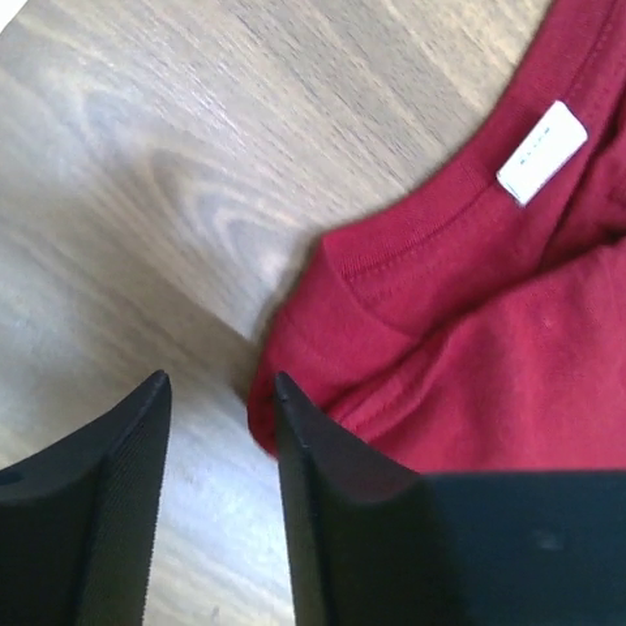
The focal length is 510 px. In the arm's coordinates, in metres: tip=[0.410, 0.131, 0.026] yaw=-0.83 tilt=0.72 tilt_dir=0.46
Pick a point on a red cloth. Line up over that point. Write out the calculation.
Red cloth: pixel (470, 329)
Where the gripper would land: (212, 374)
Gap right in the picture ≈ 0.082 m
Gap up in the picture ≈ 0.012 m
Picture right, in the arm's axes = (cos(yaw), sin(yaw)) = (cos(-0.83), sin(-0.83)) = (0.675, -0.738)
Picture up, in the arm's axes = (-sin(yaw), cos(yaw)) = (0.738, 0.675)
Move = gap right · picture right + gap up · picture up = 0.082 · (0.675, -0.738) + 0.012 · (0.738, 0.675) = (0.064, -0.052) m
New position = tip + move = (0.410, 0.131) + (0.064, -0.052) = (0.474, 0.079) m
Length of the move = √(0.064² + (-0.052)²) = 0.082 m
Lined up before the move (within 0.02 m)? 0.082 ≥ 0.02, so no
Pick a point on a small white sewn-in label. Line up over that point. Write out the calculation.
Small white sewn-in label: pixel (554, 140)
Where the gripper would land: (212, 374)
Gap right in the picture ≈ 0.102 m
Gap up in the picture ≈ 0.070 m
Picture right, in the arm's axes = (cos(yaw), sin(yaw)) = (cos(-0.83), sin(-0.83)) = (0.675, -0.738)
Picture up, in the arm's axes = (-sin(yaw), cos(yaw)) = (0.738, 0.675)
Move = gap right · picture right + gap up · picture up = 0.102 · (0.675, -0.738) + 0.070 · (0.738, 0.675) = (0.121, -0.028) m
New position = tip + move = (0.410, 0.131) + (0.121, -0.028) = (0.531, 0.103) m
Length of the move = √(0.121² + (-0.028)²) = 0.124 m
Lined up before the move (within 0.02 m)? 0.124 ≥ 0.02, so no
